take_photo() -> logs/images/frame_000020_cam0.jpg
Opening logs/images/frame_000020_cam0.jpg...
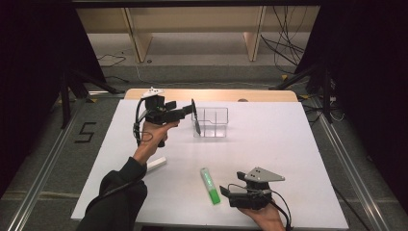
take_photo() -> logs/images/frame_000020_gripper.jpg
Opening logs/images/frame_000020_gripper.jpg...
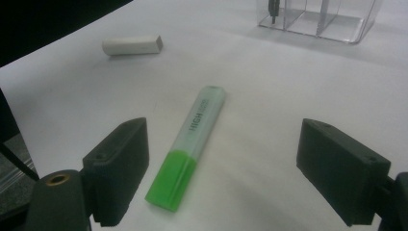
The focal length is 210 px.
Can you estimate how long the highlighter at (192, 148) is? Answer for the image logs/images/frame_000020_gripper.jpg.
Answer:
0.12 m
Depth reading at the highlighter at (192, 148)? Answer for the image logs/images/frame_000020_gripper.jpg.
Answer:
0.17 m
